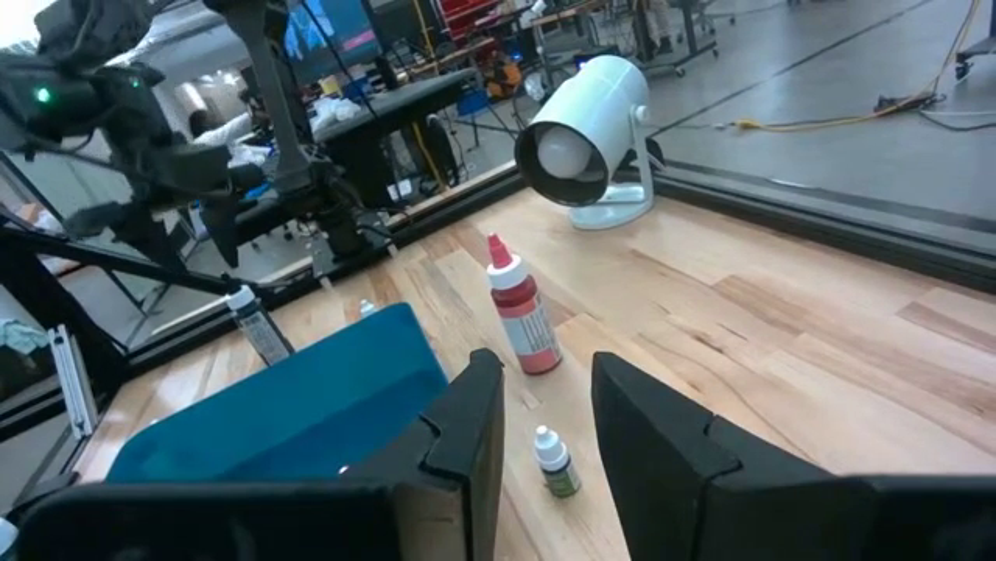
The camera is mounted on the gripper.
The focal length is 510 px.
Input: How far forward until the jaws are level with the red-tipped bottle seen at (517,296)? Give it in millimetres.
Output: Approximately 247 mm.
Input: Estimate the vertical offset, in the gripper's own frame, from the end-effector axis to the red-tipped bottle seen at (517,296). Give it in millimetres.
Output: 83 mm down.
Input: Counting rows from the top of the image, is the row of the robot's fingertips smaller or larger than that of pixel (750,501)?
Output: Smaller.
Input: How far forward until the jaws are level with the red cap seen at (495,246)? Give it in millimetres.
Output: Approximately 256 mm.
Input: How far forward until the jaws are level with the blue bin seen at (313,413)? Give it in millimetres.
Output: Approximately 283 mm.
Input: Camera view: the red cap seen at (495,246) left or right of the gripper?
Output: Left.
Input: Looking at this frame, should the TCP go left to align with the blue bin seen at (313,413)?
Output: Yep.
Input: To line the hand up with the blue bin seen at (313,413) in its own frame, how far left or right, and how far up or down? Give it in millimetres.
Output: 178 mm left, 210 mm down.
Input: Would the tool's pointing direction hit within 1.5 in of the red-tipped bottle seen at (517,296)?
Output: Nope.
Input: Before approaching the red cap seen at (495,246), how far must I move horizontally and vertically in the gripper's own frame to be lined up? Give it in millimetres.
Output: 15 mm left, 48 mm down.
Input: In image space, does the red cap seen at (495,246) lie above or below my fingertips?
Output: Above.
